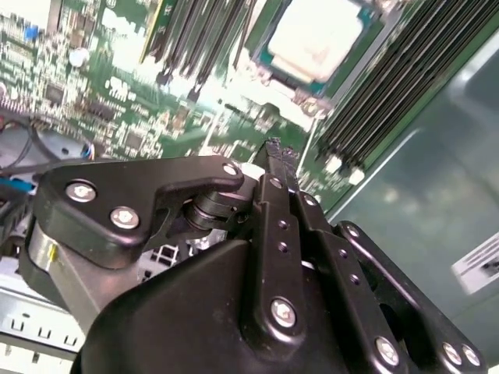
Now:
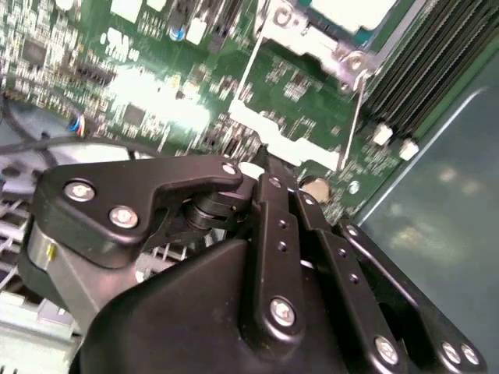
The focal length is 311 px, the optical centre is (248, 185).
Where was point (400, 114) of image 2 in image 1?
[351, 146]
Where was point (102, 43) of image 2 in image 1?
[106, 87]
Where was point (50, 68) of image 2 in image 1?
[67, 105]
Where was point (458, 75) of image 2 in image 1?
[400, 117]
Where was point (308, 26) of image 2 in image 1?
[270, 78]
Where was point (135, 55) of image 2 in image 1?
[133, 96]
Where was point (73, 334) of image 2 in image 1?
hidden
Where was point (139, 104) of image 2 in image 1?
[137, 133]
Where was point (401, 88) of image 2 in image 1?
[352, 126]
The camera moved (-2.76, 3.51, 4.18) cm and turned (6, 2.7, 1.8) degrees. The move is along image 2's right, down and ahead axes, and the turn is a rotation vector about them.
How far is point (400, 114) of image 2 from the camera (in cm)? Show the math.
In image 1: (351, 146)
Lens distortion: small
Corrected for the turn = (351, 146) rotated by (-6, -2.7, -1.8) degrees = (333, 176)
Shift in x = 333 - 400 = -67 px
Pixels from centre = 333 - 248 = 85 px
Depth = (focal length * move right - pixels from centre * move ahead) / shift = (311 * (-2.76) - 85 * 4.18) / (-67) = (-858.36 - 355.3) / (-67) = -1213.66 / (-67) = 18.1 cm
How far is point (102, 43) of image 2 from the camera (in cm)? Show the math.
In image 1: (106, 87)
Lens distortion: small
Corrected for the turn = (106, 87) rotated by (-6, -2.7, -1.8) degrees = (89, 125)
Shift in y = 125 - 43 = 82 px
Pixels from centre = 125 - 185 = -60 px
Depth = (focal length * move down - pixels from centre * move ahead) / shift = (311 * 3.51 - (-60) * 4.18) / 82 = (1091.61 - (-250.8)) / 82 = 1342.41 / 82 = 16.4 cm
